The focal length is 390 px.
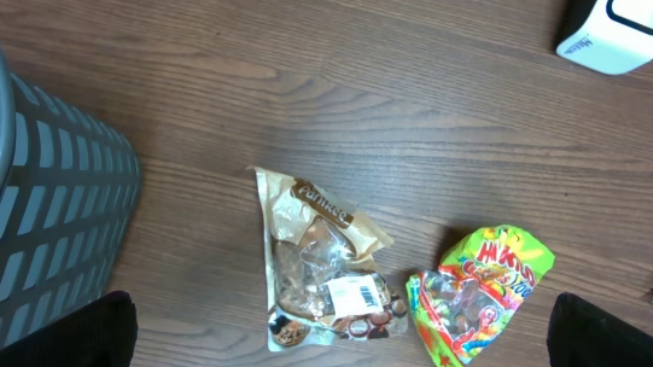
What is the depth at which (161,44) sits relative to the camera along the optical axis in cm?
41.8

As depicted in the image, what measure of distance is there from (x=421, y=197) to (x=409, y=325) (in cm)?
14.4

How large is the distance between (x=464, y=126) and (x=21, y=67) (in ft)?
1.567

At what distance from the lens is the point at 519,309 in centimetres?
44.5

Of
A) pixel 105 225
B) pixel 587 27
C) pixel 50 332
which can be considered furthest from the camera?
pixel 587 27

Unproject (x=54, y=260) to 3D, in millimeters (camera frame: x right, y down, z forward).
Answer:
(-178, 50, 260)

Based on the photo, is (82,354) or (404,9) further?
(404,9)

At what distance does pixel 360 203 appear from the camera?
17.06 inches

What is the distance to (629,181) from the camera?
454mm

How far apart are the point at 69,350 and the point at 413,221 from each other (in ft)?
1.278

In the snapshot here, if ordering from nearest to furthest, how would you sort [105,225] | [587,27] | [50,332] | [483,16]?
[50,332]
[105,225]
[587,27]
[483,16]

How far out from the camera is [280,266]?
0.403 metres

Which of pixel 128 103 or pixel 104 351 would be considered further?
pixel 128 103

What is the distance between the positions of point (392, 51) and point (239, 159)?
20.8 cm

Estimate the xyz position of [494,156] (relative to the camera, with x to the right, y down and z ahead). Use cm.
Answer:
(19.3, -3.1, 44.3)

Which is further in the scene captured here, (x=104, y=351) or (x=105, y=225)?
(x=105, y=225)

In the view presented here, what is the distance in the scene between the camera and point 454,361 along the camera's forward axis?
1.325ft

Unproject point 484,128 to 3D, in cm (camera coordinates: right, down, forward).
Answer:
(18.1, -6.3, 44.2)

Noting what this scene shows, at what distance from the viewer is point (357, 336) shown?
0.391 meters

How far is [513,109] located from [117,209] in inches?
16.80

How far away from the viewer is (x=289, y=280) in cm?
39.9

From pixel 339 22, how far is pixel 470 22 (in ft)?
0.494

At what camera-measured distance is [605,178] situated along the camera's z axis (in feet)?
1.482
